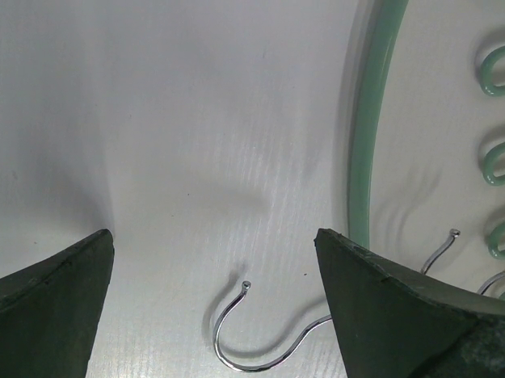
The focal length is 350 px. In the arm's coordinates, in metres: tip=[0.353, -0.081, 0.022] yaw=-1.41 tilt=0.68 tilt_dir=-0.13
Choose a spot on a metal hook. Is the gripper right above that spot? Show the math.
Metal hook: at (455, 232)
Spot straight below the gripper: (208, 226)
Gap right in the image ≈ 0.142 m
Gap up in the image ≈ -0.015 m
Image right, in the arm's axes = (cos(yaw), sin(yaw)) = (cos(-1.41), sin(-1.41)) = (0.160, -0.987)
Image up, in the arm's axes = (-sin(yaw), cos(yaw)) = (0.987, 0.160)
Move = gap right × image right + gap up × image up = 0.142 × (0.160, -0.987) + (-0.015) × (0.987, 0.160) = (0.008, -0.143) m
Target = tip + move = (0.353, -0.081) + (0.008, -0.143) = (0.361, -0.224) m
Distance to move = √(0.008² + (-0.143)²) = 0.143 m
Lined up (within 0.02 m)? 0.143 ≥ 0.02, so no
